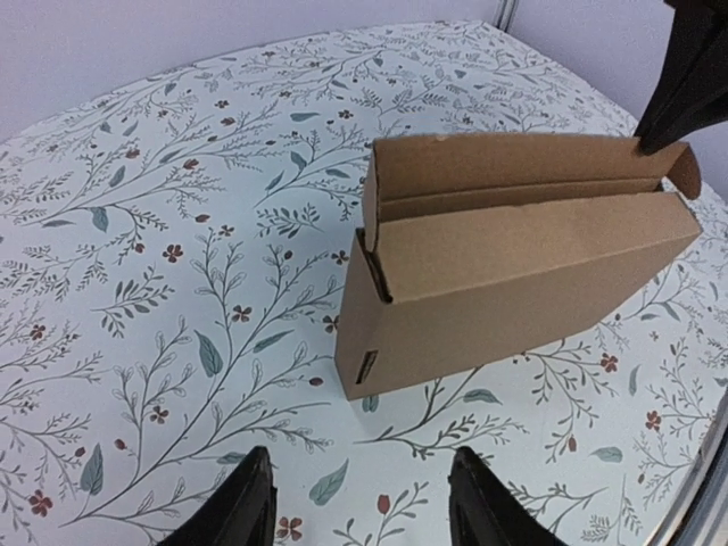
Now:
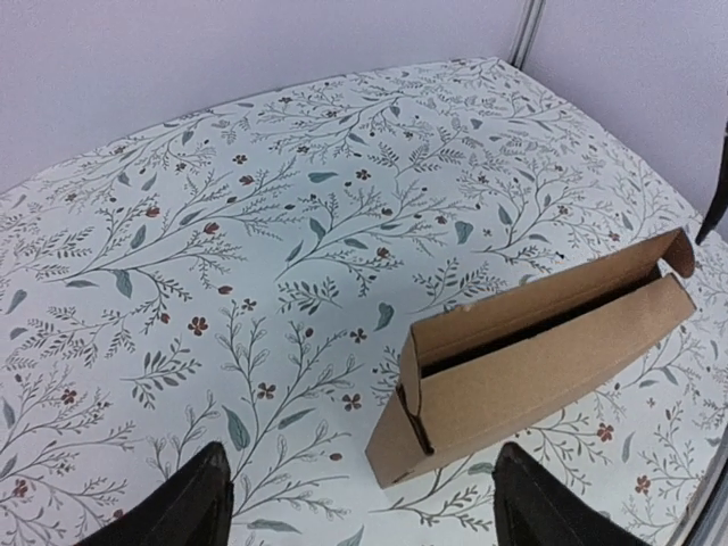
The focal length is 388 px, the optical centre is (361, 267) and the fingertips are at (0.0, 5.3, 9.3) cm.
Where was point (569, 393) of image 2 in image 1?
[559, 272]
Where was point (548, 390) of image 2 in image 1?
[535, 261]
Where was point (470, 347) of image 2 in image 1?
[447, 208]
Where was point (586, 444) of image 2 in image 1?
[590, 374]
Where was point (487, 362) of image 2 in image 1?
[463, 218]
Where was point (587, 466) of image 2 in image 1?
[593, 398]
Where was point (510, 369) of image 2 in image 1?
[490, 230]
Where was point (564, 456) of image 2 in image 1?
[568, 386]
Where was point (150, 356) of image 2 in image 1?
[122, 285]
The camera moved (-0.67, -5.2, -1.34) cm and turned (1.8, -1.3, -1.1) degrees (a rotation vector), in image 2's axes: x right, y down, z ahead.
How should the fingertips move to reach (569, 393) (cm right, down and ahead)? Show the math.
Same point in image 1: (559, 272)
Lens distortion: too large to triangulate
Depth ≈ 14.9 cm
Right of the camera ≈ 9.2 cm
Down from the camera ≈ 5.5 cm
Offset = (right, down, depth) − fingertips = (9.2, 5.5, 14.9) − (0.0, 5.3, 9.3) = (9.2, 0.2, 5.6) cm
Between the fingers? no
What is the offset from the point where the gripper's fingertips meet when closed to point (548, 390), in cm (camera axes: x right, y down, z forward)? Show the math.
Same point in image 1: (535, 261)
Lens distortion: too large to triangulate
Depth ≈ 14.8 cm
Right of the camera ≈ 8.1 cm
Down from the camera ≈ 5.3 cm
Offset = (right, down, depth) − fingertips = (8.1, 5.3, 14.8) − (0.0, 5.3, 9.3) = (8.1, 0.0, 5.5) cm
Between the fingers? no
